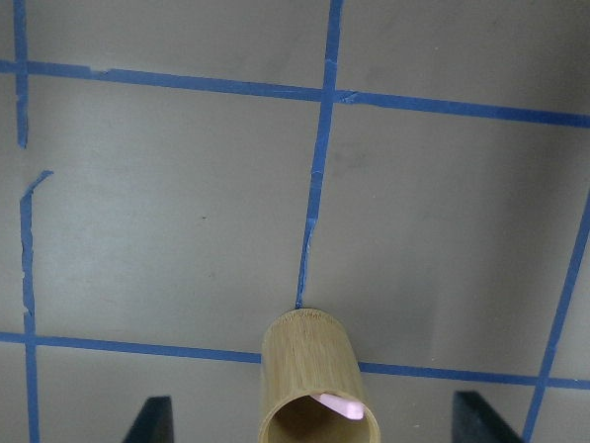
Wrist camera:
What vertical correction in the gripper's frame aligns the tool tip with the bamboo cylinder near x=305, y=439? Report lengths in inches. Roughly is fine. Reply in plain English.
The up/down move of the end effector in its own frame that lines it up with the bamboo cylinder near x=305, y=439 is 5 in down.
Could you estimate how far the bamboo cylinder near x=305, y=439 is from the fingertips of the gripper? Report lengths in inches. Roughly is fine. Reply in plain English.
The gap from the gripper tips to the bamboo cylinder near x=305, y=439 is around 9 in.
